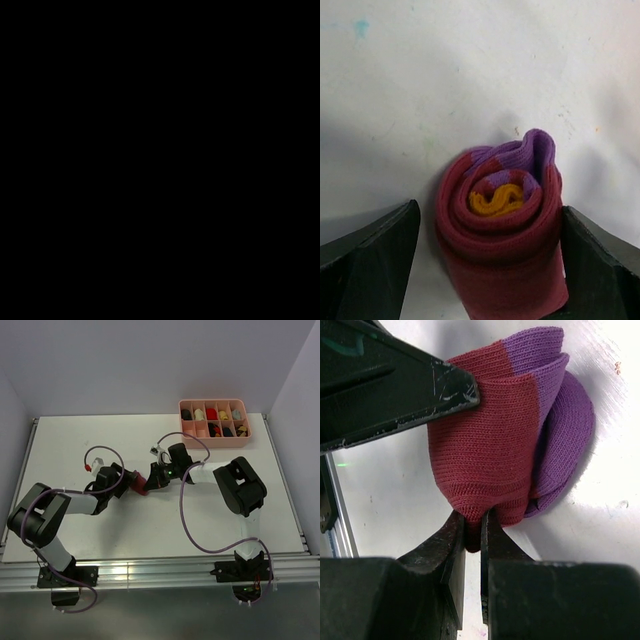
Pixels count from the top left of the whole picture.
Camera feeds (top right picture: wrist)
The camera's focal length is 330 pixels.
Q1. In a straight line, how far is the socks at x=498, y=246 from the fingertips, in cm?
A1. About 1.9 cm from the socks at x=498, y=246.

